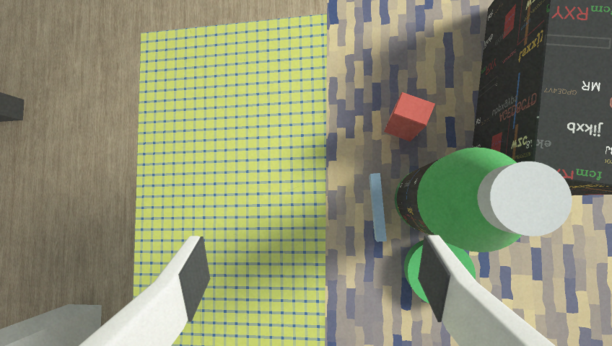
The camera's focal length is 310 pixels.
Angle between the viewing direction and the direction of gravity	10 degrees
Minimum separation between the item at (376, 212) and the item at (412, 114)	4.2 cm
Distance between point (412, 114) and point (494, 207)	12.6 cm
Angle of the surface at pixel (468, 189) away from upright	26 degrees
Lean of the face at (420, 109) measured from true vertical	90 degrees
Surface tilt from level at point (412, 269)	1 degree
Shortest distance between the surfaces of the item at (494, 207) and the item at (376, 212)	1.3 cm
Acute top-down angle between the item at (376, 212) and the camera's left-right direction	86 degrees
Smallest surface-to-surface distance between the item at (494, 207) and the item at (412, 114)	2.8 cm
